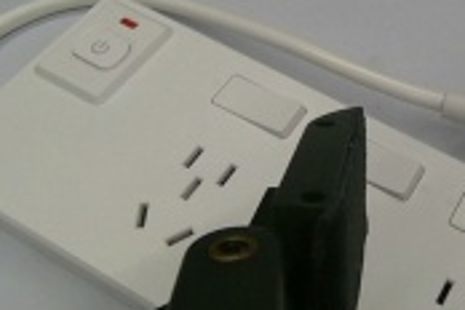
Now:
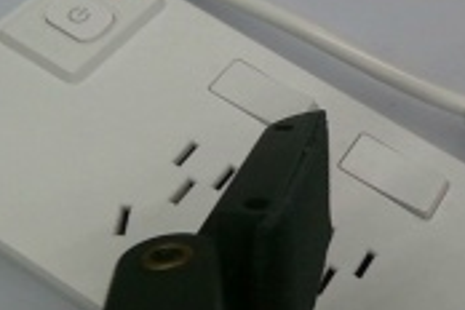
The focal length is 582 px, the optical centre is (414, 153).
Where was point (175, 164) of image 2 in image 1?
[184, 166]
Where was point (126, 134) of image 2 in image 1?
[143, 144]
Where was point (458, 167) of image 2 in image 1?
[432, 153]
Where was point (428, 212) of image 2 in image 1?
[406, 194]
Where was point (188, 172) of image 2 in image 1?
[196, 172]
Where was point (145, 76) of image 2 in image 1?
[158, 94]
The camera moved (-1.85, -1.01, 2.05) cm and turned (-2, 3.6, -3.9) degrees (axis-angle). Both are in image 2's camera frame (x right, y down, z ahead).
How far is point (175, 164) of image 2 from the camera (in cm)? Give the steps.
In image 1: (184, 166)
Lens distortion: small
Corrected for the turn = (184, 166) rotated by (2, -3.6, 3.9) degrees = (141, 128)
Disparity in y = 128 - 164 = -36 px
Pixels from centre = 128 - 153 = -25 px
Depth = (focal length * move down - pixels from centre * move ahead) / disparity = (582 * (-1.01) - (-25) * 2.05) / (-36) = (-587.82 - (-51.25)) / (-36) = -536.57 / (-36) = 14.9 cm
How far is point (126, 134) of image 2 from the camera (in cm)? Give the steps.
In image 1: (143, 144)
Lens distortion: small
Corrected for the turn = (143, 144) rotated by (2, -3.6, 3.9) degrees = (99, 103)
Disparity in y = 103 - 134 = -31 px
Pixels from centre = 103 - 153 = -50 px
Depth = (focal length * move down - pixels from centre * move ahead) / disparity = (582 * (-1.01) - (-50) * 2.05) / (-31) = (-587.82 - (-102.5)) / (-31) = -485.32 / (-31) = 15.7 cm
